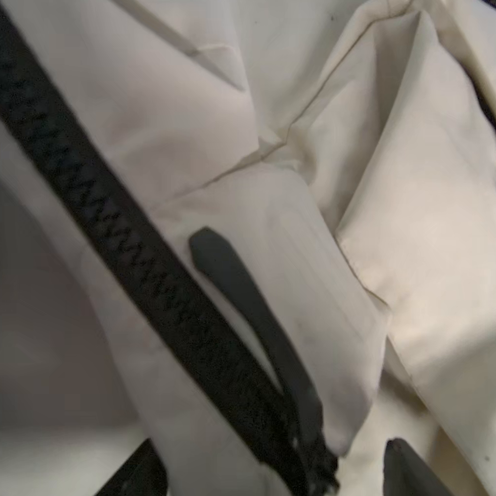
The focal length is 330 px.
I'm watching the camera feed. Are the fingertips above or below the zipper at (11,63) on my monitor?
In the 2D image, the fingertips are below the zipper at (11,63).
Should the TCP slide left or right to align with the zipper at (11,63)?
My answer: left.
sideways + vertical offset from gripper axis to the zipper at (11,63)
It's 4.9 cm to the left and 9.3 cm up in the gripper's frame.
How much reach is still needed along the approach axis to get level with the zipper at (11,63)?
Something like 1 centimetre.
